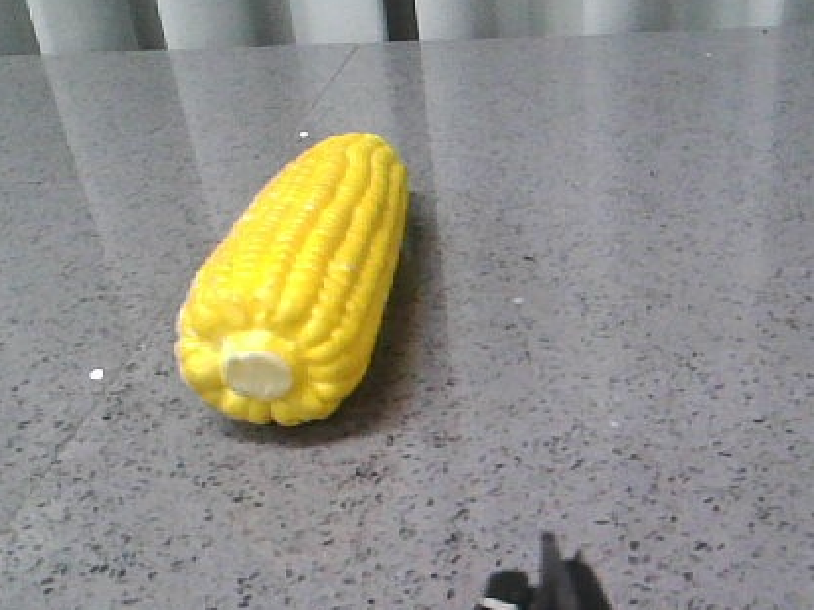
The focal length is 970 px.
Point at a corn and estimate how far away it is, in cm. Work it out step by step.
Pixel: (281, 314)
Edge pixels: (214, 251), (386, 299)
Apparent size = sqrt((386 - 214)**2 + (299 - 251)**2) = 179 px
Real size ~ 4.8 cm
Depth = focal length * real size / apparent size = 970 * 4.8 / 179 = 26.0 cm
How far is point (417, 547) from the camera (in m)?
0.22
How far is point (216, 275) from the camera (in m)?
0.25
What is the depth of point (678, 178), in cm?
41.8
